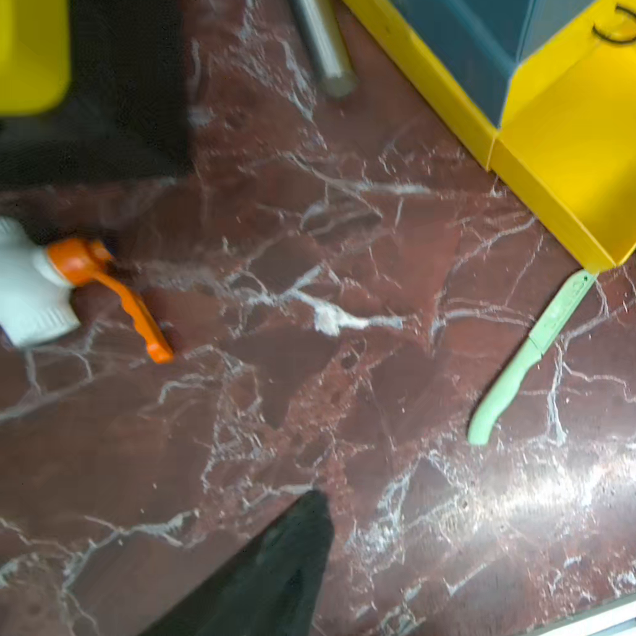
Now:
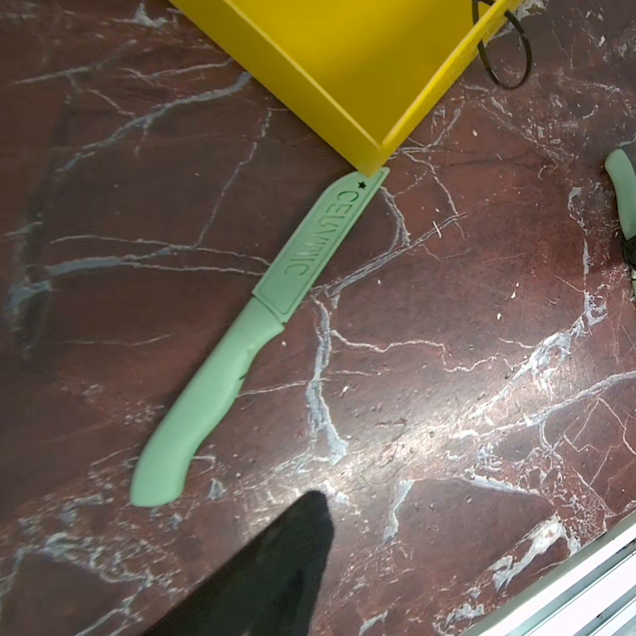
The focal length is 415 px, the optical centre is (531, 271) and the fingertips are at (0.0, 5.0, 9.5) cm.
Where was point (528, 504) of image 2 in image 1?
out of view
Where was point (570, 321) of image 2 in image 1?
out of view
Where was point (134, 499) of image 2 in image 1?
[470, 439]
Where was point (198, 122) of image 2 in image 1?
[511, 243]
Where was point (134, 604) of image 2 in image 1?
[458, 501]
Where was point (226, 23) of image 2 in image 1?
[537, 194]
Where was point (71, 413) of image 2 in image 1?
[446, 388]
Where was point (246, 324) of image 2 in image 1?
[524, 353]
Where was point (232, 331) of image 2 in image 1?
[517, 356]
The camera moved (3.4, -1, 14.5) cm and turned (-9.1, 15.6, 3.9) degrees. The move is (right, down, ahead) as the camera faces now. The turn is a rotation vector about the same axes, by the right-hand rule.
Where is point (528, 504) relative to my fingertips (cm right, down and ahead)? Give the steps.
Match in image 1: out of view, so can't triangulate
Depth ≈ 26.2 cm
Right of the camera ≈ -0.2 cm
Down from the camera ≈ 13.8 cm
Offset = (right, down, depth) - fingertips = (-0.2, 13.8, 26.2) - (0.0, 5.0, 9.5) = (-0.2, 8.8, 16.7) cm
Would closing now pinch that exact spot? no
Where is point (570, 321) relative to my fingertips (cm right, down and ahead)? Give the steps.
Match in image 1: out of view, so can't triangulate
Depth ≈ 27.6 cm
Right of the camera ≈ 2.6 cm
Down from the camera ≈ 3.1 cm
Offset = (right, down, depth) - fingertips = (2.6, 3.1, 27.6) - (0.0, 5.0, 9.5) = (2.6, -1.9, 18.1) cm
Would closing now pinch that exact spot? no
